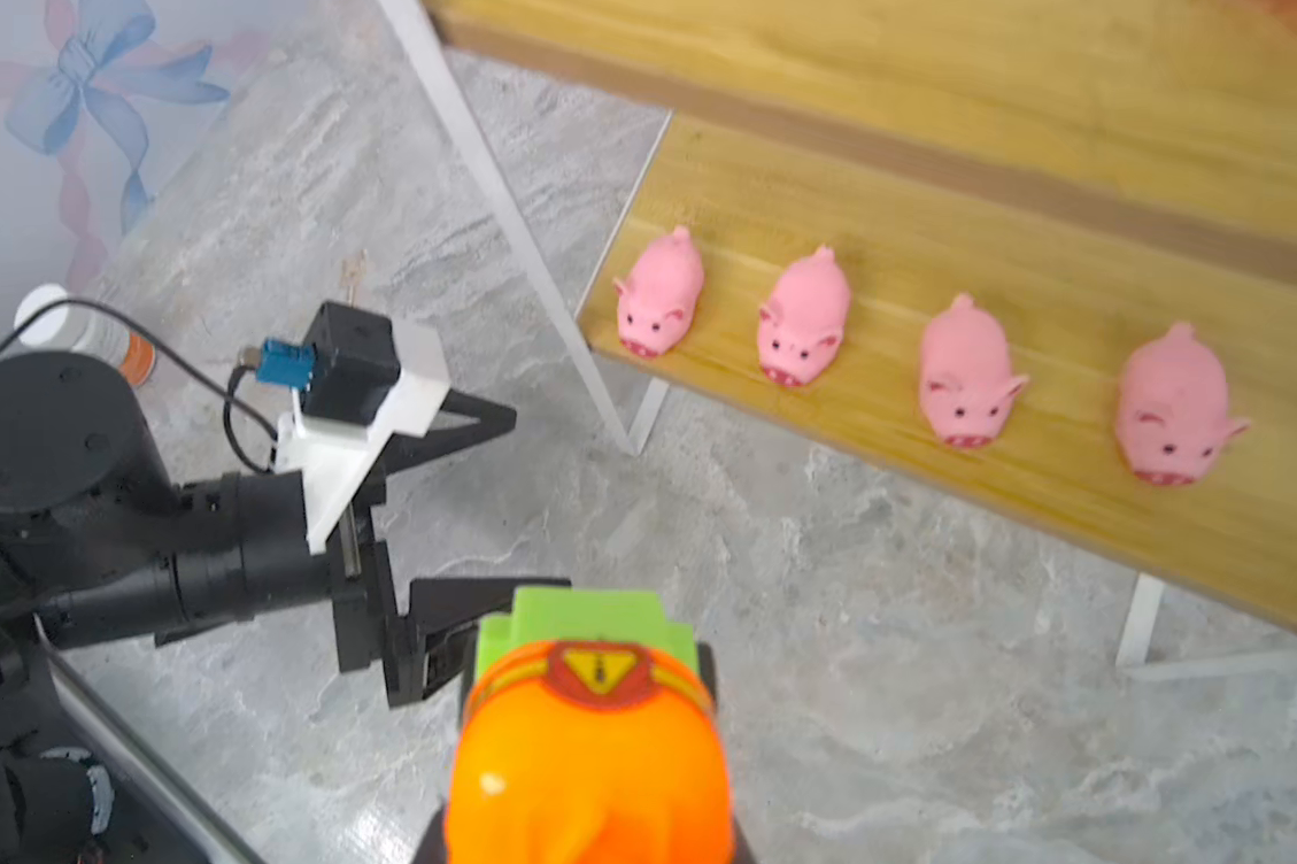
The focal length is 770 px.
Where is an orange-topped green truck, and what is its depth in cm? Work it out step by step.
Pixel: (584, 831)
Endpoints: (446, 821), (733, 831)
Apparent size = sqrt((733 - 446)^2 + (831 - 821)^2) = 287 px
Real size: about 2.6 cm
Distance = focal length * real size / apparent size = 770 * 2.6 / 287 = 7.0 cm
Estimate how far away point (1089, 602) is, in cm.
41.4
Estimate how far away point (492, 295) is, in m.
0.543
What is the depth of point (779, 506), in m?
0.462
